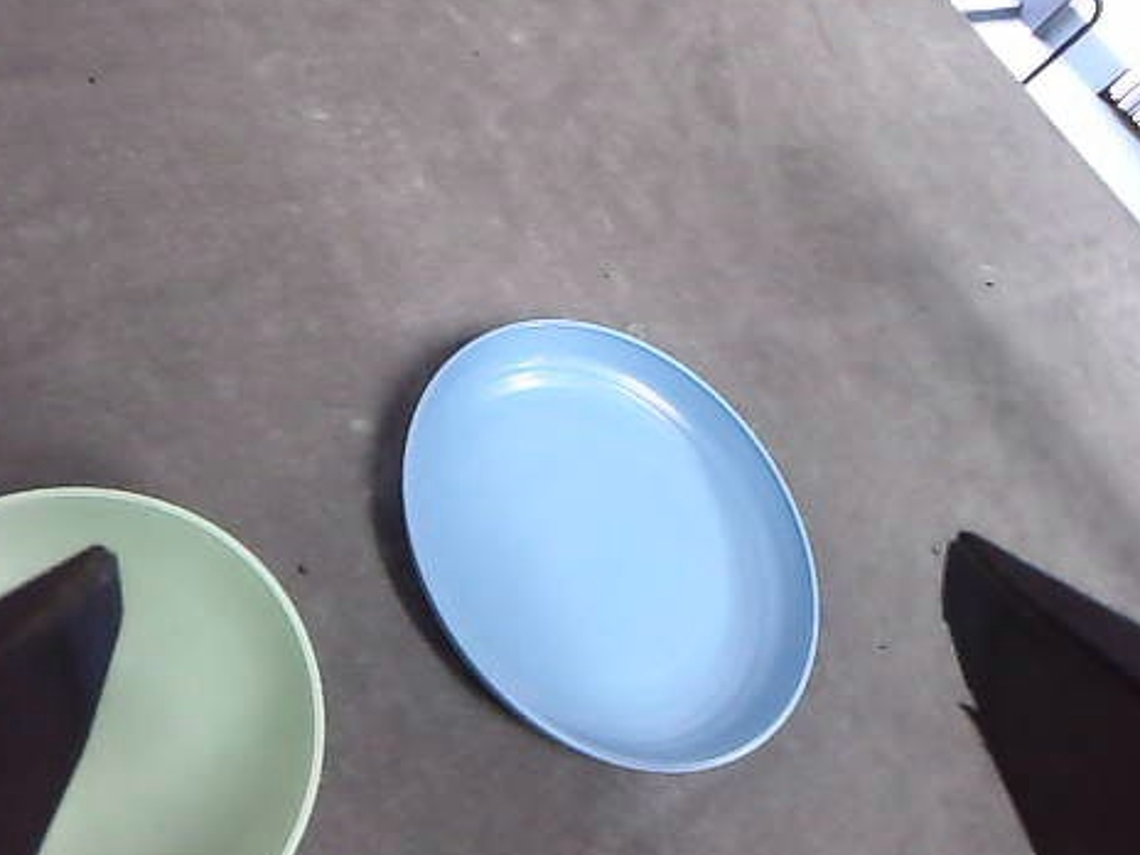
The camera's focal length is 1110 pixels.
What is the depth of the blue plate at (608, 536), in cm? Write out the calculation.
Physical span: about 19.9 cm
Edges: (473, 341), (745, 750)
Span in the image = sqrt((745 - 473)^2 + (750 - 341)^2) = 491 px
Depth = focal length * physical span / span in the image = 1110 * 19.9 / 491 = 45.0 cm
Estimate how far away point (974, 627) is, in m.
0.11
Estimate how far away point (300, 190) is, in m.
0.53
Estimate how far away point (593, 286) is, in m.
0.59
